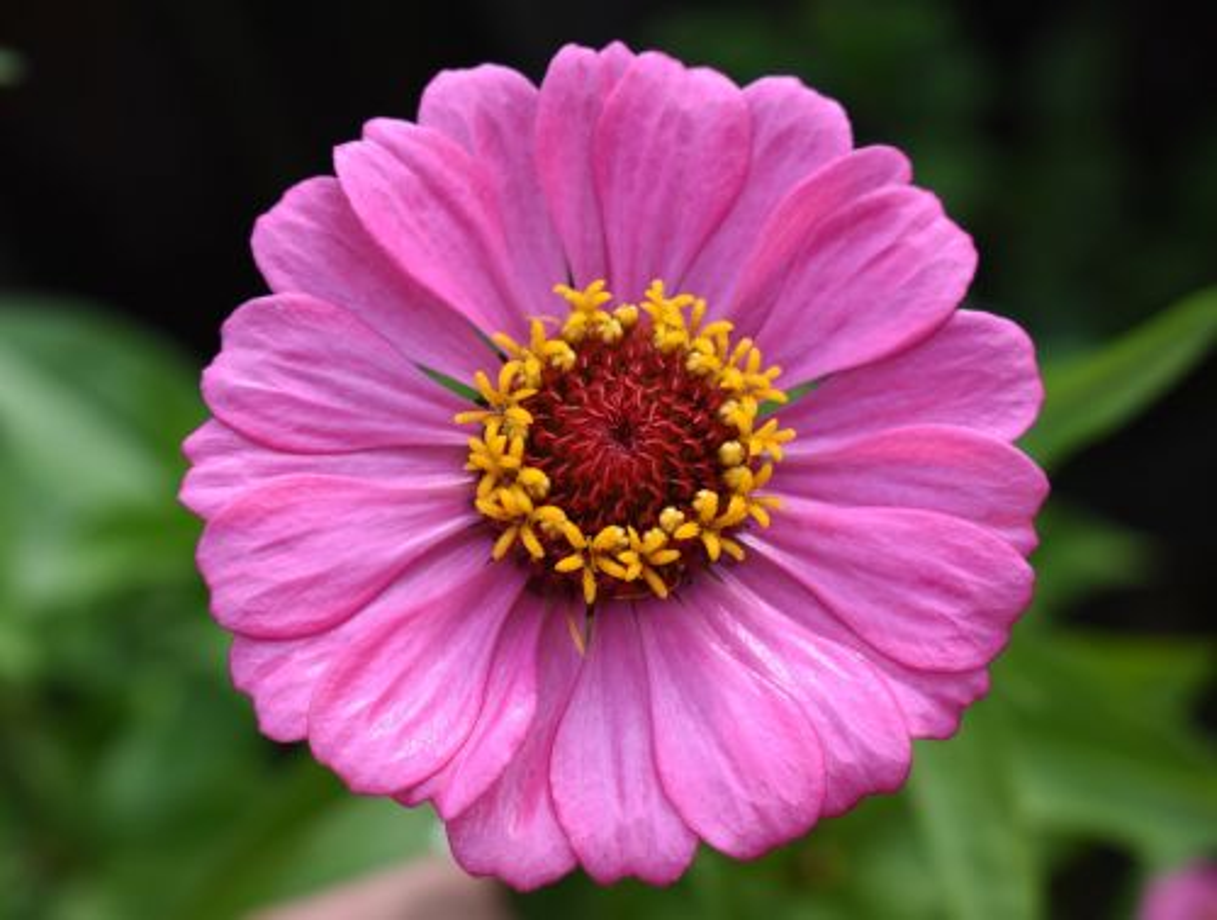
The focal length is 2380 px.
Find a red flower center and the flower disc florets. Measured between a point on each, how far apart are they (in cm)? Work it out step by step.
Red flower center: at (626, 434), depth ~ 20.5 cm
Flower disc florets: at (624, 444), depth ~ 20.4 cm
Offset in the image plane ~ 0.1 cm
Depth offset = 20.5 - 20.4 = 0.1 cm
Distance = sqrt(offset in the image plane**2 + depth offset**2) = sqrt(0.1**2 + 0.1**2) = 0.1 cm
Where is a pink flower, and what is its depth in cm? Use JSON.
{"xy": [614, 468], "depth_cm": 20.2}
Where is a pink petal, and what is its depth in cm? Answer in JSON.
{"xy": [524, 787], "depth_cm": 18.4}
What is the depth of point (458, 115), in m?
0.193
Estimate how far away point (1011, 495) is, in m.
0.188
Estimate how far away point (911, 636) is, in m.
0.188
